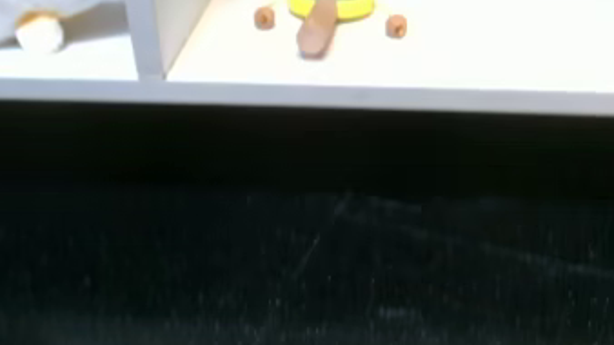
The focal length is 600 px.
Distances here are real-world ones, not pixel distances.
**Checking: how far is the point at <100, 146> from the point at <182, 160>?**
0.062 meters

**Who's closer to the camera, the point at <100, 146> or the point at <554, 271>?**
the point at <554, 271>

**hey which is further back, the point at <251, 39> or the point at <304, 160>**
the point at <304, 160>

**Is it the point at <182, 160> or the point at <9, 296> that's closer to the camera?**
the point at <9, 296>

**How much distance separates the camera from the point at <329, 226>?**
0.328 meters

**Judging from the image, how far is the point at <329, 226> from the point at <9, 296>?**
0.166 meters

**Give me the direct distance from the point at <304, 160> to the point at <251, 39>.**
0.092 meters

